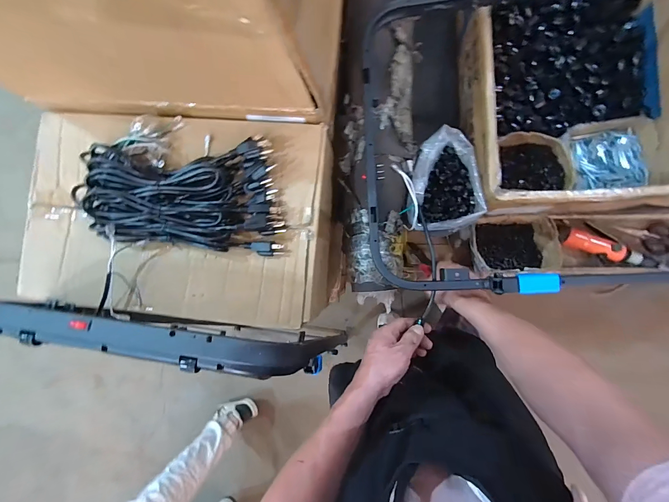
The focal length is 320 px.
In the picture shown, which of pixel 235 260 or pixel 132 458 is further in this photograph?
pixel 132 458

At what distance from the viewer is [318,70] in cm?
42.8

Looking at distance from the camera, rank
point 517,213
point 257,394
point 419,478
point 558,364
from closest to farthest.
point 419,478 < point 558,364 < point 517,213 < point 257,394

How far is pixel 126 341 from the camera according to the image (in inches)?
16.25

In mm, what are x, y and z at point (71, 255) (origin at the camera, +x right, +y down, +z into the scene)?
(-477, 8, 577)

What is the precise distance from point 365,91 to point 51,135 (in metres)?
0.568

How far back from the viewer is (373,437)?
20.16 inches

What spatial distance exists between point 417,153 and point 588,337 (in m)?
1.421

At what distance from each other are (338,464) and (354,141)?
0.501 meters

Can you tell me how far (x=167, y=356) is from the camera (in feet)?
1.324

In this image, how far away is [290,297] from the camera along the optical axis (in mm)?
526

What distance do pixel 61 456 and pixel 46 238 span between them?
5.476 feet

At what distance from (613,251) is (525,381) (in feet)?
1.536

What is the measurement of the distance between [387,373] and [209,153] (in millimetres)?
466

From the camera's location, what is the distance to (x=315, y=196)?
519 mm

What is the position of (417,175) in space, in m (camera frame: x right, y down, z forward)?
(0.153, -0.139, 0.583)

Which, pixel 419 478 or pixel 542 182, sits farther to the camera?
pixel 542 182

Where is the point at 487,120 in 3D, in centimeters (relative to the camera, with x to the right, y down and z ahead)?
(26.6, -22.8, 55.3)

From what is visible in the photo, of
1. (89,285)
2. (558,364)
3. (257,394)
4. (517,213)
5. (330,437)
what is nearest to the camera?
(558,364)

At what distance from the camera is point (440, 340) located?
34.49 inches

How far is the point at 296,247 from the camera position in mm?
530

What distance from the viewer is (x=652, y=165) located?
2.010 feet

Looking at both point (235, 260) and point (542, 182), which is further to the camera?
point (542, 182)
